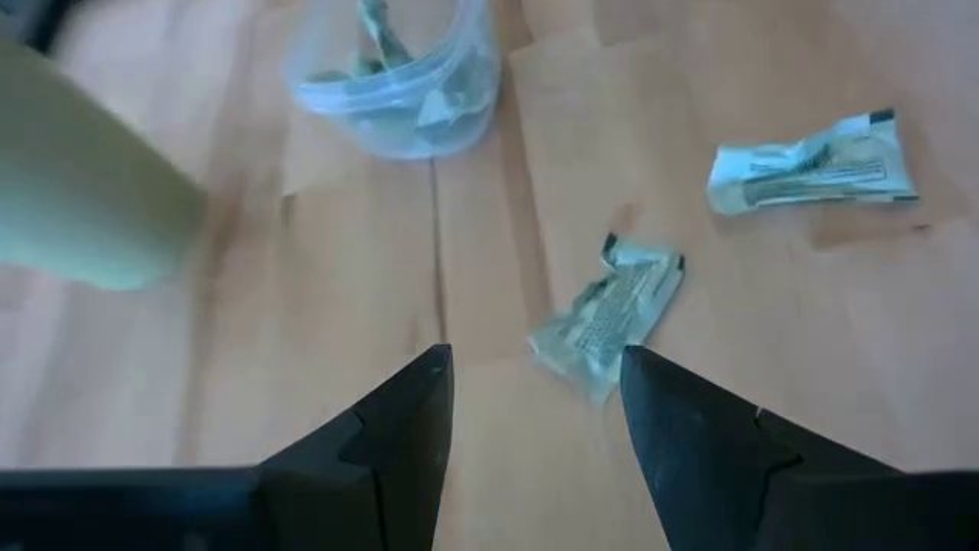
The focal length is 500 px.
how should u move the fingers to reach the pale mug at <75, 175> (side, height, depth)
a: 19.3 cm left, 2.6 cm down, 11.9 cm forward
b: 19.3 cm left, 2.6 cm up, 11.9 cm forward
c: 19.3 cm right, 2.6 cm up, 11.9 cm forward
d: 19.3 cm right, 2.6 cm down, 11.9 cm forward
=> b
